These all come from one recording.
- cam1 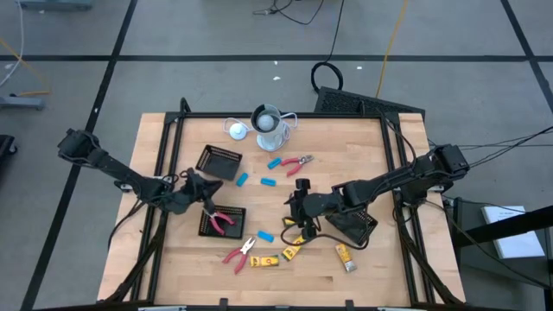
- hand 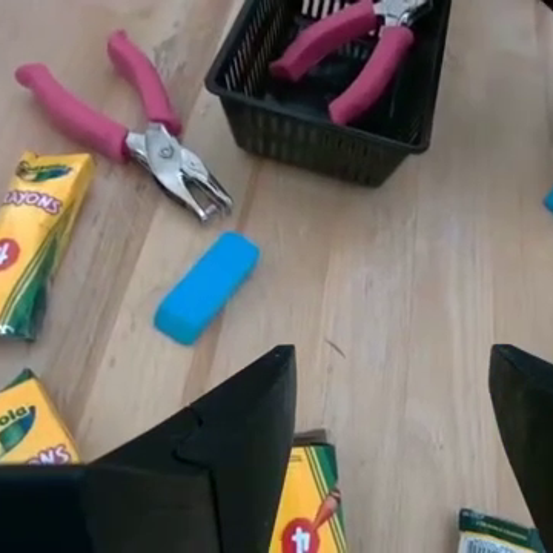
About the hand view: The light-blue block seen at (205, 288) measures twenty-four millimetres across.
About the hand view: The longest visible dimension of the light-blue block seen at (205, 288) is sixty millimetres.
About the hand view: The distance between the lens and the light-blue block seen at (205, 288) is two hundred thirty-four millimetres.
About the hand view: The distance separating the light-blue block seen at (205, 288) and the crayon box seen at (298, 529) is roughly one hundred twelve millimetres.
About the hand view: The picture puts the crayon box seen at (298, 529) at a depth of one hundred ninety-one millimetres.
